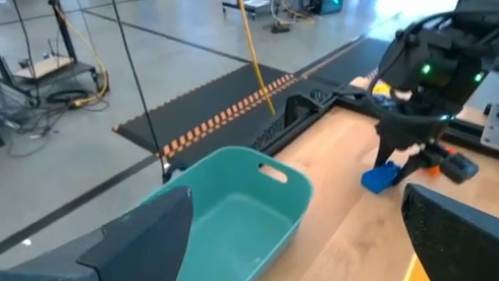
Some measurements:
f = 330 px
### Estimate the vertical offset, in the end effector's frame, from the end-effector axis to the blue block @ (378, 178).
Go 158 mm down.

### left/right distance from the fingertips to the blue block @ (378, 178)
157 mm right, roughly.

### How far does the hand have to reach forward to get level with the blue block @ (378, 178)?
Around 353 mm forward.

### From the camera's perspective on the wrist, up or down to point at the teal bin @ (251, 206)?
The gripper should go down.

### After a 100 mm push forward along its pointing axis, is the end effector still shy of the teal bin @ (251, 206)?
Yep.

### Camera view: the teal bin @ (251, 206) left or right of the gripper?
For the teal bin @ (251, 206), it's left.

